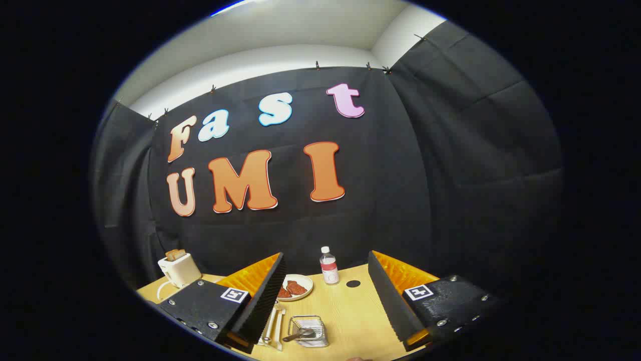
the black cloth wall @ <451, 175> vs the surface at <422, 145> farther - the surface at <422, 145>
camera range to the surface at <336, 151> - 0.731m
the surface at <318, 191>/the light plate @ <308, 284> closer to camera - the light plate @ <308, 284>
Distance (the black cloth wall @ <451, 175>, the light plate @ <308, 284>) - 0.797m
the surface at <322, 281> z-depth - 0.540m
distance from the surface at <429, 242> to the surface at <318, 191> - 0.657m
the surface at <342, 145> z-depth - 0.738m
